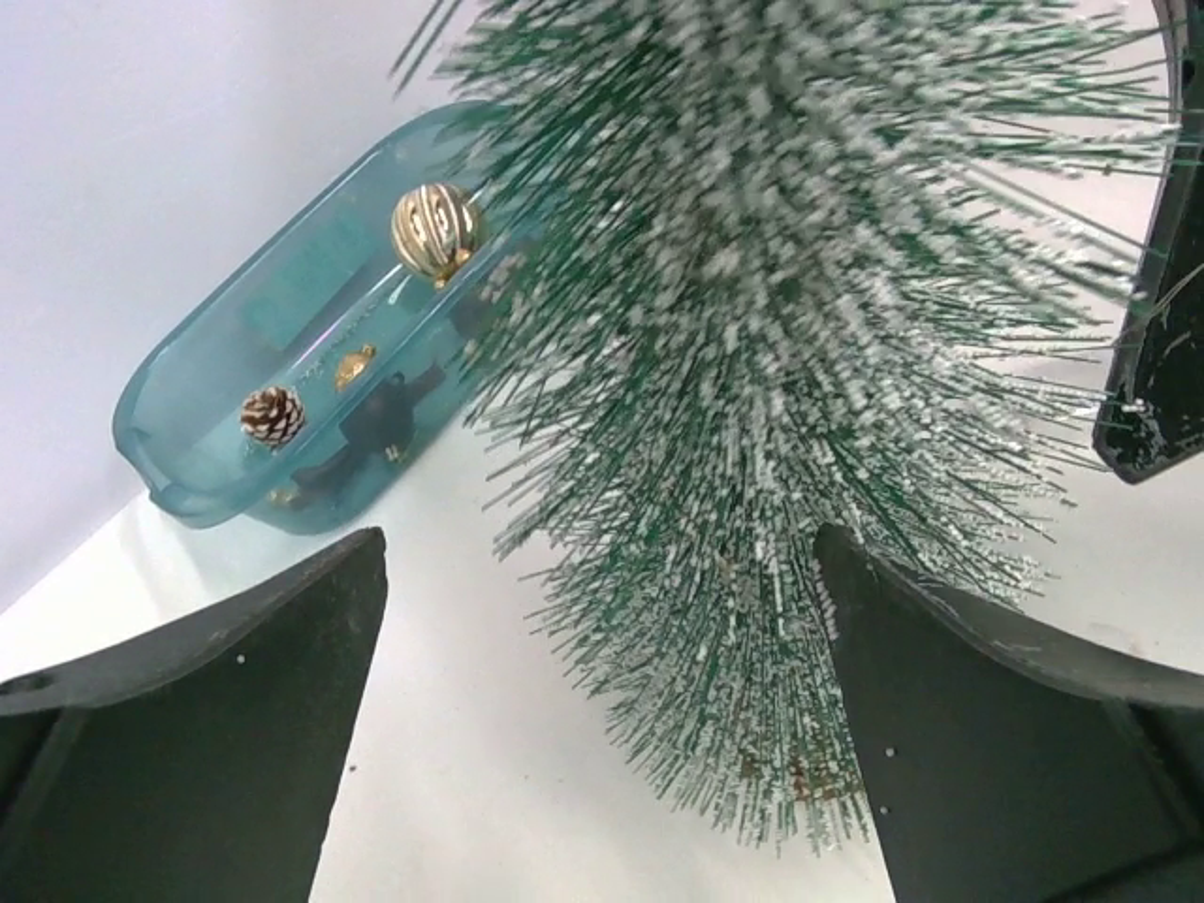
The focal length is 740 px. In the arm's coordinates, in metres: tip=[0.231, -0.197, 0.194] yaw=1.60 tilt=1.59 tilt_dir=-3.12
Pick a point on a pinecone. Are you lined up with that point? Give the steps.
Pinecone: at (273, 412)
Spot straight below the gripper: (795, 793)
Gap right in the picture: about -0.318 m
Gap up in the picture: about 0.284 m
Picture right, in the arm's axes = (cos(yaw), sin(yaw)) = (cos(1.60), sin(1.60)) = (-0.029, 1.000)
Picture up, in the arm's axes = (-sin(yaw), cos(yaw)) = (-1.000, -0.029)
Move = gap right * picture right + gap up * picture up = -0.318 * (-0.029, 1.000) + 0.284 * (-1.000, -0.029) = (-0.275, -0.326) m
Target = tip + move = (0.231, -0.197) + (-0.275, -0.326) = (-0.044, -0.523) m
Distance to move = sqrt((-0.275)^2 + (-0.326)^2) = 0.426 m
Lined up (within 0.02 m)? 0.426 >= 0.02, so no
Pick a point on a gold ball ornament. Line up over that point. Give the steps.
Gold ball ornament: at (437, 217)
Spot straight below the gripper: (795, 793)
Gap right in the picture: about -0.176 m
Gap up in the picture: about 0.399 m
Picture right, in the arm's axes = (cos(yaw), sin(yaw)) = (cos(1.60), sin(1.60)) = (-0.029, 1.000)
Picture up, in the arm's axes = (-sin(yaw), cos(yaw)) = (-1.000, -0.029)
Move = gap right * picture right + gap up * picture up = -0.176 * (-0.029, 1.000) + 0.399 * (-1.000, -0.029) = (-0.394, -0.188) m
Target = tip + move = (0.231, -0.197) + (-0.394, -0.188) = (-0.163, -0.385) m
Distance to move = sqrt((-0.394)^2 + (-0.188)^2) = 0.437 m
Lined up before the move (within 0.02 m)? 0.437 >= 0.02, so no
